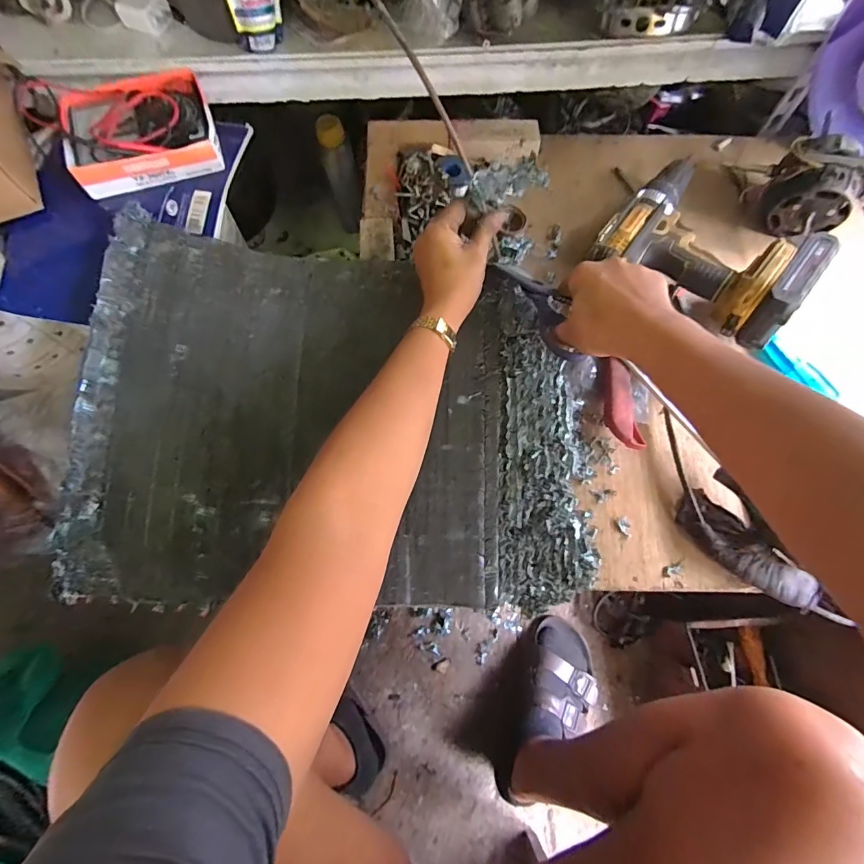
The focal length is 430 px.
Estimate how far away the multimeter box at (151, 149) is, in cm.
51.5
